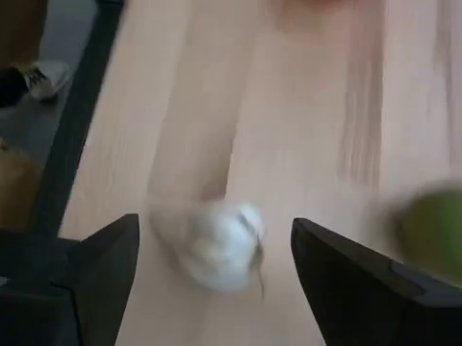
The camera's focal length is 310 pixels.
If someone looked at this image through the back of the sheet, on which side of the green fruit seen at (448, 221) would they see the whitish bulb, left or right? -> right
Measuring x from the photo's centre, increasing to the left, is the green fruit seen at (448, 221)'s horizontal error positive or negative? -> negative
